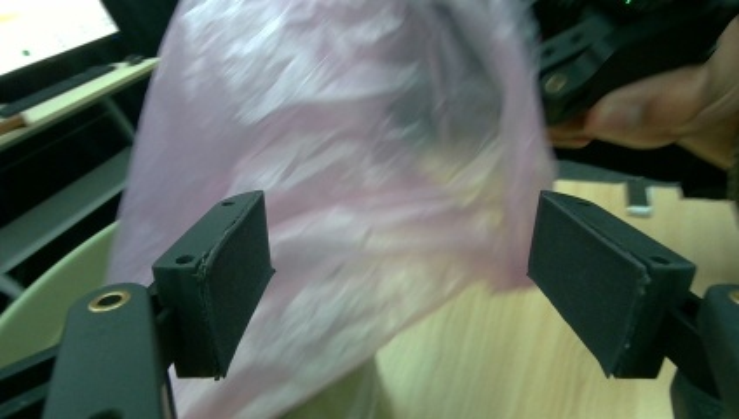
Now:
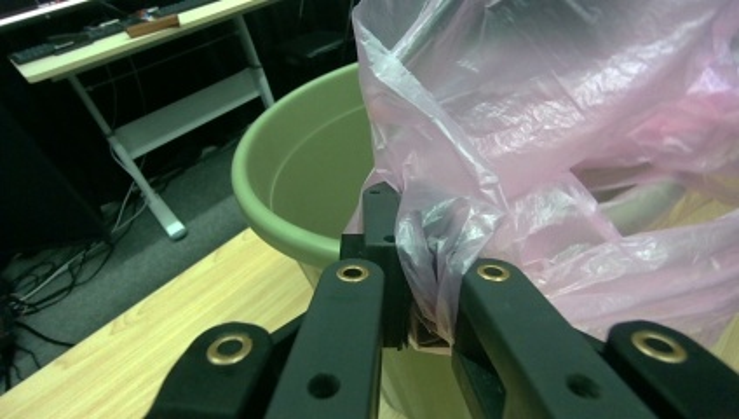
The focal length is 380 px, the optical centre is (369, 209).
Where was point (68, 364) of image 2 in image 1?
out of view
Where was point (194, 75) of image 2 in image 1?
[67, 166]
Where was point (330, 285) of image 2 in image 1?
on the gripper
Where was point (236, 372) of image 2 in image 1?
on the gripper
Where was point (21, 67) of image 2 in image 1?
out of view
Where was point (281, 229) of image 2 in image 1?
out of view
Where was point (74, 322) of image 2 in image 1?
out of view
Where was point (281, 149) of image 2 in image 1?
[41, 335]
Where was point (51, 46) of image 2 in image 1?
out of view
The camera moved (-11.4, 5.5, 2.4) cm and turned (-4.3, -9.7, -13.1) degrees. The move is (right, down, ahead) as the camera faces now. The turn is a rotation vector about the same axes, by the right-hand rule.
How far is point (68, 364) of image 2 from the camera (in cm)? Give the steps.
Match in image 1: out of view, so can't triangulate
Depth by eye ≈ 36.3 cm
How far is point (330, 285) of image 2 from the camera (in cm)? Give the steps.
Match in image 1: it moves with the camera, so can't triangulate
Depth by eye ≈ 7.2 cm
